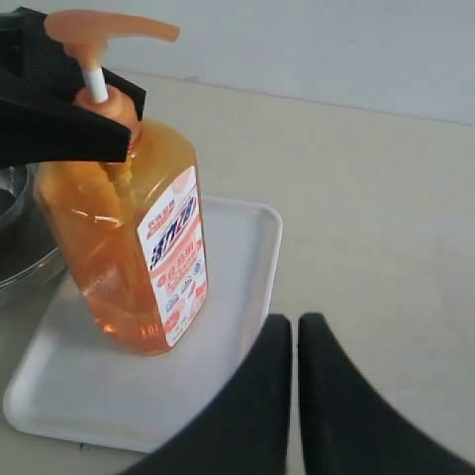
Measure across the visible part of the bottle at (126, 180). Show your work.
Real size ≈ 10.1 cm
Edges: (34, 188), (198, 174)
Size in the image = √((198 - 34)² + (188 - 174)²) = 165 px
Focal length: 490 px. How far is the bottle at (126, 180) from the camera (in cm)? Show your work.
Distance = focal length · real size / size in the image = 490 · 10.1 / 165 = 30.0 cm
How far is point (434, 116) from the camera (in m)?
0.673
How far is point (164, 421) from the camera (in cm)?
40.3
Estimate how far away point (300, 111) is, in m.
0.675
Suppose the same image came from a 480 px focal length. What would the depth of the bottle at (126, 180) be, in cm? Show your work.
Distance = focal length · real size / size in the image = 480 · 10.1 / 165 = 29.4 cm
